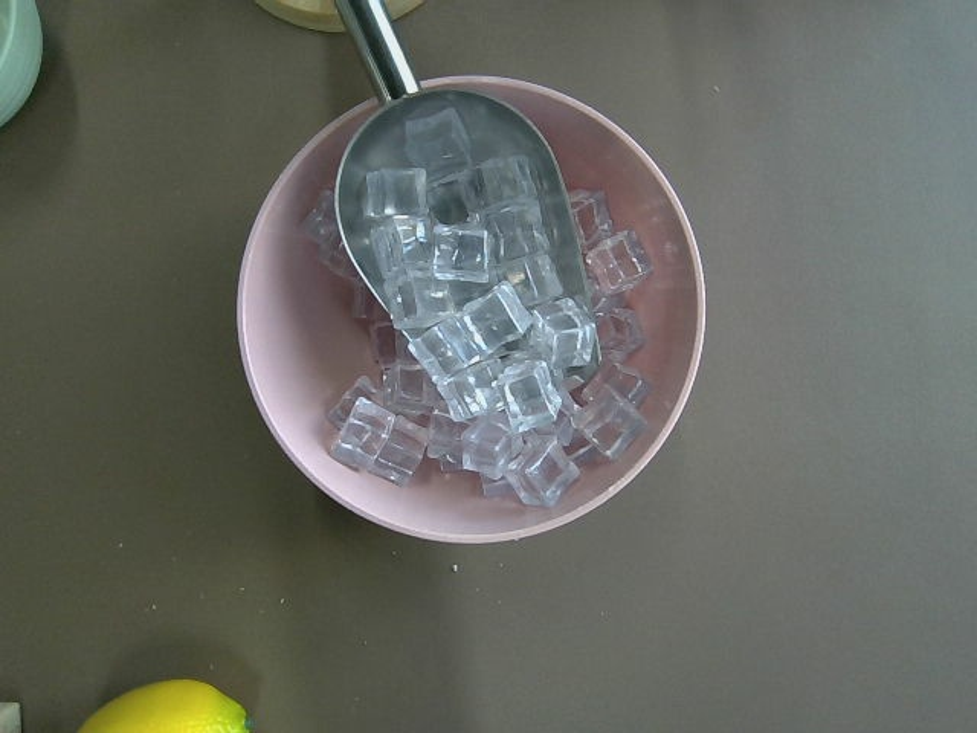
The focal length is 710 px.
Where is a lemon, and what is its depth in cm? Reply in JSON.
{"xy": [174, 706], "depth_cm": 35.5}
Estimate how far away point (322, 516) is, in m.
0.397
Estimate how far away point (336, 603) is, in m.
0.394
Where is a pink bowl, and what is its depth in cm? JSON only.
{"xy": [303, 347], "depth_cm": 34.2}
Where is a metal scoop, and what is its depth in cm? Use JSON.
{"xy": [499, 130], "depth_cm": 30.2}
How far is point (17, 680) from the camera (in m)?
0.398
